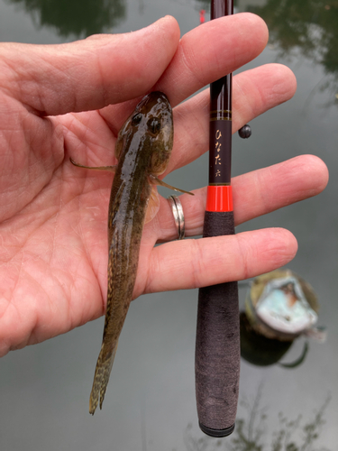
Quick one: pixel (x=315, y=311) nearer the lens than the dark cork grip @ (x=217, y=345)? Yes or no?

no

What's the spatial distance between pixel (x=159, y=261) and the dark cork grip @ (x=217, y=345) (centimetres)? Roughly is fine.

roughly 4 cm

farther from camera: pixel (x=159, y=261) or pixel (x=149, y=50)?

pixel (x=159, y=261)

Estimate depth: pixel (x=25, y=7). Report lengths in centimetres. Roughly is fine.

roughly 25 cm

How far is pixel (x=315, y=311) located from pixel (x=149, y=50) (centimetres)? Roughly is fine.

roughly 16 cm

